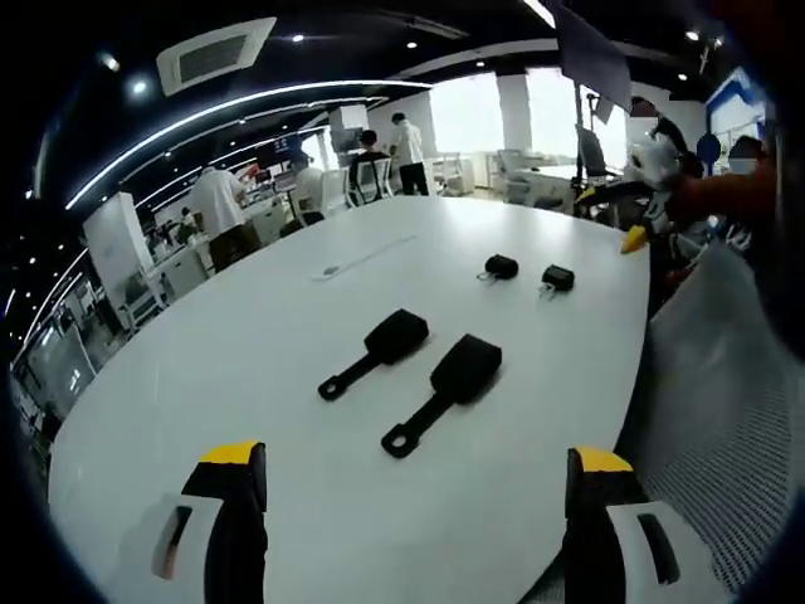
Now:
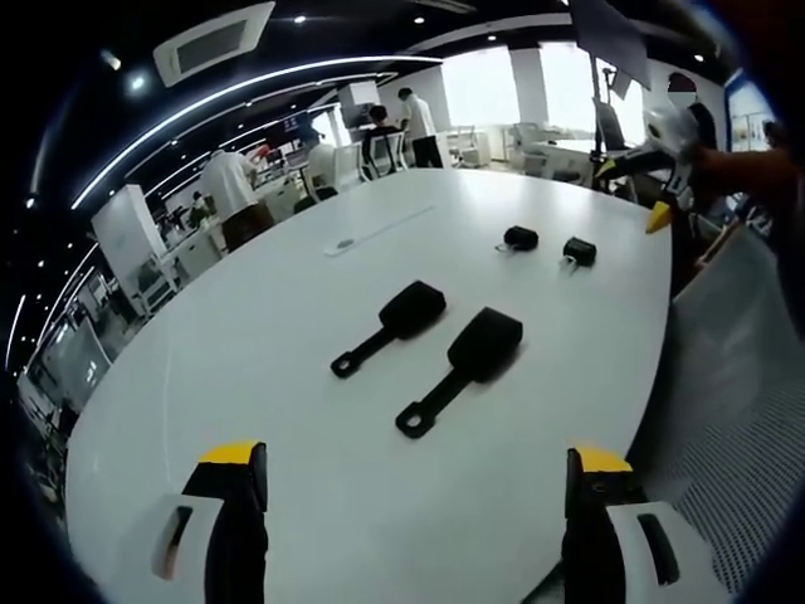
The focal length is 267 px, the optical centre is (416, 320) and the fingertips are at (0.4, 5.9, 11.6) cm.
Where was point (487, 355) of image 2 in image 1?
[468, 379]
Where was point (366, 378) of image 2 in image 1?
[352, 401]
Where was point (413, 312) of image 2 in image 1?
[396, 339]
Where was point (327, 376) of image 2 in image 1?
[314, 399]
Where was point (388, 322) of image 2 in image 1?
[372, 348]
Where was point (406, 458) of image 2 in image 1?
[392, 477]
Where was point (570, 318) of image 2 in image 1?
[548, 343]
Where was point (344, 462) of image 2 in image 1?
[331, 481]
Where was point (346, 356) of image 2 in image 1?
[333, 380]
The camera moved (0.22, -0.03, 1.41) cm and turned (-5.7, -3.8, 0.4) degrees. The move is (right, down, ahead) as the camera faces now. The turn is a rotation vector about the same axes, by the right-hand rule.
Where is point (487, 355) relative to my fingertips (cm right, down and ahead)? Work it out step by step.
Match in image 1: (468, 379)
Lens distortion: small
With the camera's turn undone = (468, 379) rotated by (5.7, 3.8, -0.4) degrees = (486, 352)
Shift in y = 352 - 355 = -3 px, too small to triangulate
Depth by eye ≈ 24.4 cm
Right of the camera ≈ 6.6 cm
Down from the camera ≈ 3.3 cm
From the fingertips = (right, down, depth) - fingertips = (6.6, 3.3, 24.4) - (0.4, 5.9, 11.6) = (6.2, -2.6, 12.8) cm
Would closing now pinch that exact spot? no
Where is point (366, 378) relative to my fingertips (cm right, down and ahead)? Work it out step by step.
Match in image 1: (352, 401)
Lens distortion: small
With the camera's turn undone = (352, 401) rotated by (5.7, 3.8, -0.4) degrees = (372, 372)
Shift in x = 372 - 366 = 6 px, too small to triangulate
Depth by eye ≈ 28.8 cm
Right of the camera = (x - centre x) · depth / focal length = (366 - 416) · 28.8 / 267 = -5.4 cm
Down from the camera = (y - centre y) · depth / focal length = (378 - 320) · 28.8 / 267 = 6.3 cm
From the fingertips = (right, down, depth) - fingertips = (-5.4, 6.3, 28.8) - (0.4, 5.9, 11.6) = (-5.8, 0.4, 17.2) cm
Would closing now pinch that exact spot? no
